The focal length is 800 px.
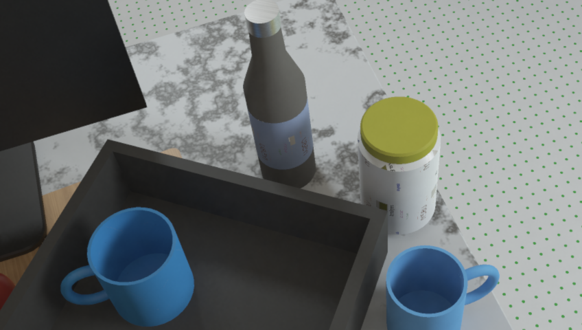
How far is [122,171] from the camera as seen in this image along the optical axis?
2.772ft

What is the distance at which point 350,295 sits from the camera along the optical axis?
0.695m

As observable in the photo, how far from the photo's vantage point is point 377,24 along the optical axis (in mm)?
1848

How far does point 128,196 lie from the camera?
34.29 inches

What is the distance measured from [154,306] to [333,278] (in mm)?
176

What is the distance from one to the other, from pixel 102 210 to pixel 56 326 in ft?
0.406

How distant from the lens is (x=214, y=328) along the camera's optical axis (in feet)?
2.522

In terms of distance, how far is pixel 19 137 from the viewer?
823mm

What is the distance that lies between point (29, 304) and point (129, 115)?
283 mm

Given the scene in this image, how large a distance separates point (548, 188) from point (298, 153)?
2.876 feet

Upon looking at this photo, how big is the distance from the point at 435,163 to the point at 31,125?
40.7 centimetres

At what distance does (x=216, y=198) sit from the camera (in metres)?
0.817

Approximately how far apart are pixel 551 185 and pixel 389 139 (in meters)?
0.924

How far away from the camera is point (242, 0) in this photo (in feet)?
6.369

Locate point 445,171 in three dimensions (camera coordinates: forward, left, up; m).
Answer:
(1.586, -0.306, -0.013)

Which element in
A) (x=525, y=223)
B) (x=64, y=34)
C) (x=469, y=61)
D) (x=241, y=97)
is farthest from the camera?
(x=469, y=61)

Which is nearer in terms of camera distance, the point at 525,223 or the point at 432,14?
the point at 525,223

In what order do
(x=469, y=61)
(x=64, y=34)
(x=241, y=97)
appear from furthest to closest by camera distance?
(x=469, y=61) > (x=241, y=97) > (x=64, y=34)

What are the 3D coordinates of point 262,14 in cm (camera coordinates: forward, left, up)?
(68.9, 2.4, 12.9)

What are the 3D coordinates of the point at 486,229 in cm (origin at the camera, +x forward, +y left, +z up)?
(150.0, -36.5, -12.0)

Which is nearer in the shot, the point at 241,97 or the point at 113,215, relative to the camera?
the point at 113,215

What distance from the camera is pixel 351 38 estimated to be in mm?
985

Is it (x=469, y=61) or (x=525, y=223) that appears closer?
(x=525, y=223)
